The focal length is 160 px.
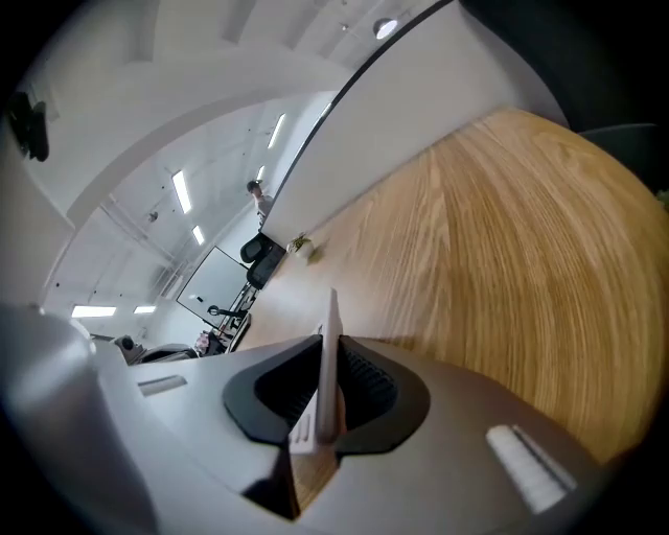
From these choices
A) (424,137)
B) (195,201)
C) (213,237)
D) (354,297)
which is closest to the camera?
(354,297)

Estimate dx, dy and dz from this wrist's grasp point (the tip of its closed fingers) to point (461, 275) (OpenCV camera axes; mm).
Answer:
(111, -43, 2)

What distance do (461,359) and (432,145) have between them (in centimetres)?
44.4

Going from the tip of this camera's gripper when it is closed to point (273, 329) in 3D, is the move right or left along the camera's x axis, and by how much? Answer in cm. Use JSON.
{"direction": "left", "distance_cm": 14.6}

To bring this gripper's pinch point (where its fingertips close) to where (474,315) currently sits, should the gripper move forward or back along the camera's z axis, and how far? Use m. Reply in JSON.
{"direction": "back", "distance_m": 0.022}

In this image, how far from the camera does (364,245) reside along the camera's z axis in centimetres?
27.1

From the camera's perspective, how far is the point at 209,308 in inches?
87.39

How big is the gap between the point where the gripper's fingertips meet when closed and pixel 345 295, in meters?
0.119

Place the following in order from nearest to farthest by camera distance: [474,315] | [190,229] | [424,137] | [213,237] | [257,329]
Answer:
[474,315] → [424,137] → [257,329] → [190,229] → [213,237]

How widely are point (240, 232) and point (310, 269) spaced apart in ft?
20.813

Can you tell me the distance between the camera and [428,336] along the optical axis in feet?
0.337

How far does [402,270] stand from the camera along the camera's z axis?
6.52 inches

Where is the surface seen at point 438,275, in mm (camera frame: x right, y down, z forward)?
(94, 11, 126)

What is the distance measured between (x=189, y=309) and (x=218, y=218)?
4231 millimetres

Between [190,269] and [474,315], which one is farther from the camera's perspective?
[190,269]

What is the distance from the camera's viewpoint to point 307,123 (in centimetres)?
382.2

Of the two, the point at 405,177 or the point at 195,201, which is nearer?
the point at 405,177

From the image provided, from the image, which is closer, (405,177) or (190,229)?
(405,177)

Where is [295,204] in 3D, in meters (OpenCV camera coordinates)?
(-0.176, -0.267, 0.682)

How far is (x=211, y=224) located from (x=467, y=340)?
6.729m

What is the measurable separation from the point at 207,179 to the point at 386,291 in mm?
5461

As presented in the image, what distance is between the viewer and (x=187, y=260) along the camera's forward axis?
4.469m

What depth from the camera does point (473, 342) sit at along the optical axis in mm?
76

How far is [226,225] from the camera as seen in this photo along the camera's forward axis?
5.340 metres

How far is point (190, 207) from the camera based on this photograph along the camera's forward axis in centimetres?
355.8

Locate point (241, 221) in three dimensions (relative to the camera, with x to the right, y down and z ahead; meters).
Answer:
(-3.653, -1.660, 5.634)

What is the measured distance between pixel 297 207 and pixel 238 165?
17.861 ft
